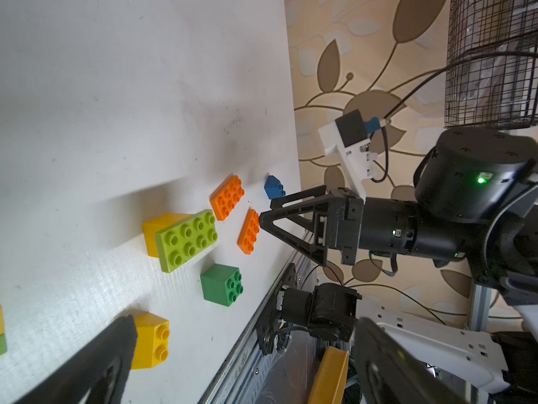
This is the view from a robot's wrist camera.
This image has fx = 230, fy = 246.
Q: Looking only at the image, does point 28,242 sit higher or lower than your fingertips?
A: higher
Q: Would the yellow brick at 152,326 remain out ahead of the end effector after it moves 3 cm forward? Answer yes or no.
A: yes
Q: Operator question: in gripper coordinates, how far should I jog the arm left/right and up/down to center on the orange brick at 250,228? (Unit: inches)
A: right by 0.4 in, down by 4.4 in
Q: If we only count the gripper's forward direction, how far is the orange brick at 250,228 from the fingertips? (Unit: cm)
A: 24.5 cm
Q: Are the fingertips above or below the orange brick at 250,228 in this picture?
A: below
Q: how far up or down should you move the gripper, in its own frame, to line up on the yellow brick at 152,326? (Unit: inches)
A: down by 3.3 in
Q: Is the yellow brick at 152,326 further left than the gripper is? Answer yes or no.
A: yes
